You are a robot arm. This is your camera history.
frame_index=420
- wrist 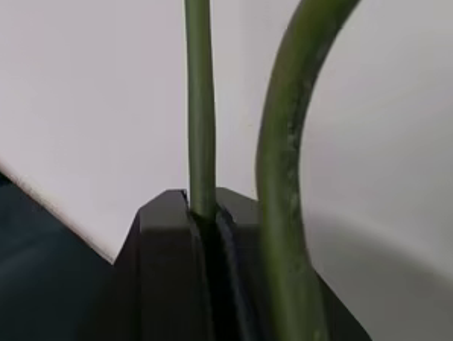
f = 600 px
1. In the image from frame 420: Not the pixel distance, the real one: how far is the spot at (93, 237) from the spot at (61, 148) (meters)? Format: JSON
{"answer_m": 0.02}
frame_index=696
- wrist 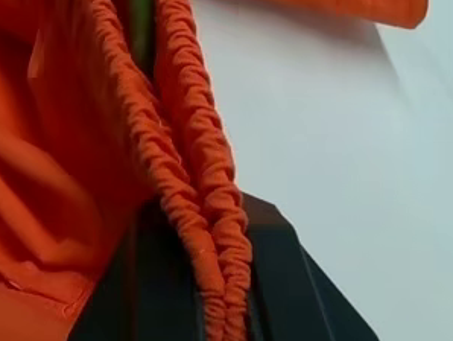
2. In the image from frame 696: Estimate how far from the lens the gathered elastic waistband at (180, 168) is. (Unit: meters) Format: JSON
{"answer_m": 0.07}
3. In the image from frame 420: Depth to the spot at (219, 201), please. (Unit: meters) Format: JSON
{"answer_m": 0.09}
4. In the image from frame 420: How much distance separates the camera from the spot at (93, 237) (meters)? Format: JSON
{"answer_m": 0.14}
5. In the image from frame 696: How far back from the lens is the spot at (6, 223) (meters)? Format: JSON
{"answer_m": 0.15}
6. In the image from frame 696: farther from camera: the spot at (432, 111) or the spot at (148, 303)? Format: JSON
{"answer": "spot at (432, 111)"}
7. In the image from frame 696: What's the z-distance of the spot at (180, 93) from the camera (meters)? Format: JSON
{"answer_m": 0.08}
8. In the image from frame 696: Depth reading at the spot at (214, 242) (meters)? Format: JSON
{"answer_m": 0.07}
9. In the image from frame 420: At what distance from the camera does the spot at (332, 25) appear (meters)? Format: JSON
{"answer_m": 0.06}
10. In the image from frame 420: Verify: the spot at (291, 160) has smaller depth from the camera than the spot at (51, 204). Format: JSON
{"answer": true}
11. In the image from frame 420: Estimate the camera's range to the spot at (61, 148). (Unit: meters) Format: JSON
{"answer_m": 0.14}
